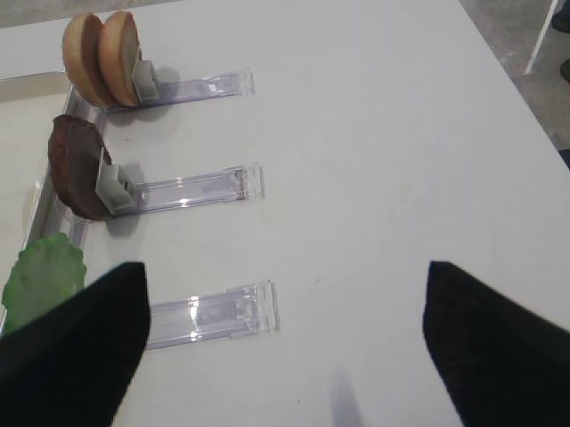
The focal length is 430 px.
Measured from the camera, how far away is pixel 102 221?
15.79 inches

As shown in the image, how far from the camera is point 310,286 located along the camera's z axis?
1.125ft

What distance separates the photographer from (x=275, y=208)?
390mm

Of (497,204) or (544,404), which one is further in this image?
(497,204)

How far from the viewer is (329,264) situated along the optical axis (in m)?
0.35

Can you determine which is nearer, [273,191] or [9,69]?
[273,191]

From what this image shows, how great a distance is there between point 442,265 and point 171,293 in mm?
278

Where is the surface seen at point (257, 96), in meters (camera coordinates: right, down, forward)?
(-0.033, -0.115, 0.482)

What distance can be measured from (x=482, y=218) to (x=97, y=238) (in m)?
0.33

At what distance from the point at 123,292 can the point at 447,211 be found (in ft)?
1.05

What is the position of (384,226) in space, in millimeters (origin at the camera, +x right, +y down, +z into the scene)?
(82, 22, 368)

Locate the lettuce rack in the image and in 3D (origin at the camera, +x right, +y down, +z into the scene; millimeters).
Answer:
[214, 311], at (-57, 87, 338)

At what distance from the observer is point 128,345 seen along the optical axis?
10.8cm

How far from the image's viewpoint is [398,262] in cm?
34.7

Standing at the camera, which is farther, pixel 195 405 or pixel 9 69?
pixel 9 69

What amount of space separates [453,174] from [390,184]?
0.187 ft

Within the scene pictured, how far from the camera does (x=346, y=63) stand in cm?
50.0

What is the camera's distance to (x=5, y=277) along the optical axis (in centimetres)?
37.2
